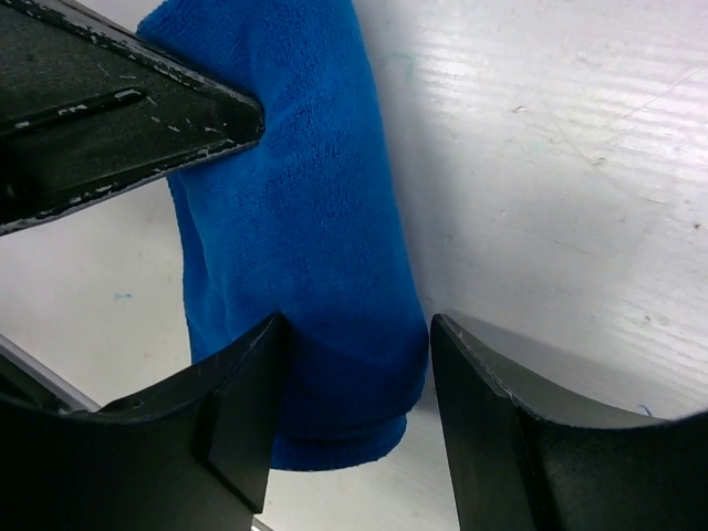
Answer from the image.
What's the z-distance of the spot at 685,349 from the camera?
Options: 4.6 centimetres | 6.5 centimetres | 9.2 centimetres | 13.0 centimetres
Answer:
13.0 centimetres
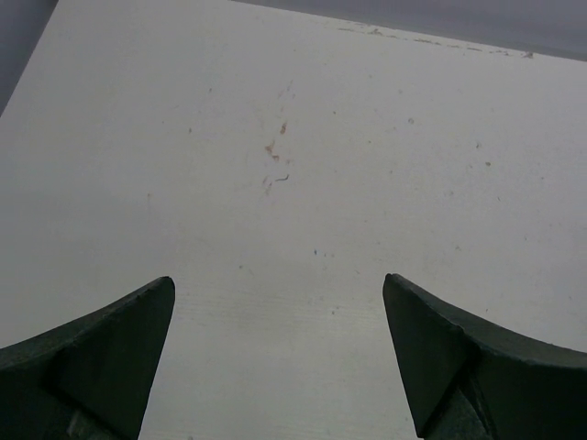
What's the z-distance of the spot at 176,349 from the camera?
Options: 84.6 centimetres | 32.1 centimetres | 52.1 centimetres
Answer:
32.1 centimetres
